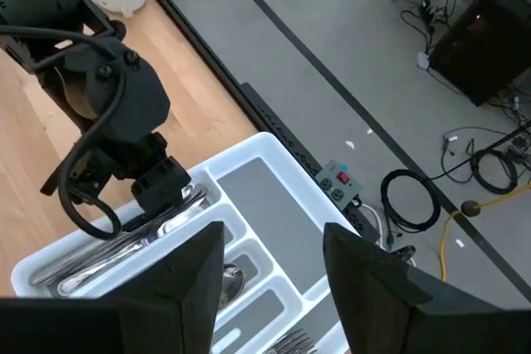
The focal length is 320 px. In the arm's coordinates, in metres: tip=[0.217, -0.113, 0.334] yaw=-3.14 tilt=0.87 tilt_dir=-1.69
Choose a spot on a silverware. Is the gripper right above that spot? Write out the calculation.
Silverware: at (234, 276)
Spot straight below the gripper: (213, 319)
Offset right in the image ≈ 0.022 m
Offset up in the image ≈ 0.048 m
Image right, in the arm's axes = (cos(yaw), sin(yaw)) = (cos(-3.14), sin(-3.14)) = (-1.000, -0.002)
Image up, in the arm's axes = (-sin(yaw), cos(yaw)) = (0.002, -1.000)
Move = offset right × image right + offset up × image up = 0.022 × (-1.000, -0.002) + 0.048 × (0.002, -1.000) = (-0.022, -0.048) m
Target = tip + move = (0.217, -0.113) + (-0.022, -0.048) = (0.195, -0.161) m
Length of the move = √((-0.022)² + (-0.048)²) = 0.053 m
Lined up (within 0.02 m)? 0.053 ≥ 0.02, so no
